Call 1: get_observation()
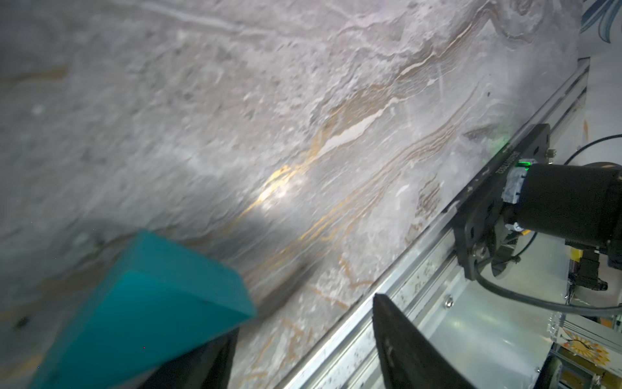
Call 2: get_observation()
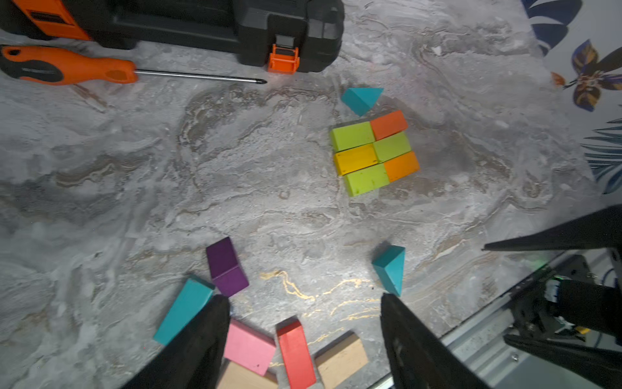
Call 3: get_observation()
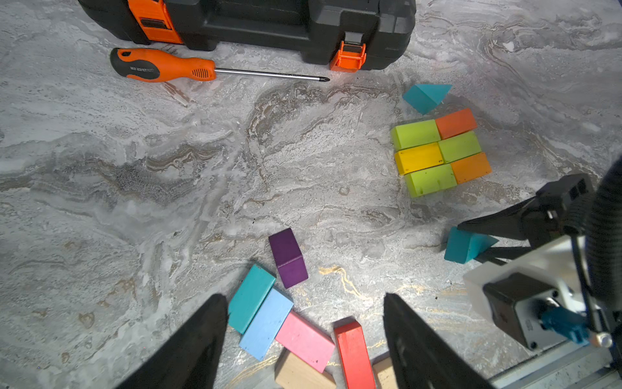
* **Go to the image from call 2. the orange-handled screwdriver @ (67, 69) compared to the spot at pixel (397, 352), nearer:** the spot at pixel (397, 352)
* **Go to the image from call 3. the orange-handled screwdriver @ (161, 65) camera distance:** 250 millimeters
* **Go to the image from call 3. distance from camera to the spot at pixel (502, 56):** 350 millimeters
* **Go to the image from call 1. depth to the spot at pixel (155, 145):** 73 millimeters
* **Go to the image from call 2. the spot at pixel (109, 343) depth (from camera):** 216 millimeters
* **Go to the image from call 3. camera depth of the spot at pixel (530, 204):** 208 millimeters
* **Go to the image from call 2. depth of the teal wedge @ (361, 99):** 298 millimeters
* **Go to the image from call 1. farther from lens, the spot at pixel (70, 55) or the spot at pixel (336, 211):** the spot at pixel (336, 211)
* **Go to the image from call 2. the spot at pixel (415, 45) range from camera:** 377 millimeters
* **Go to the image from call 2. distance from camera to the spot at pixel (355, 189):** 291 millimeters
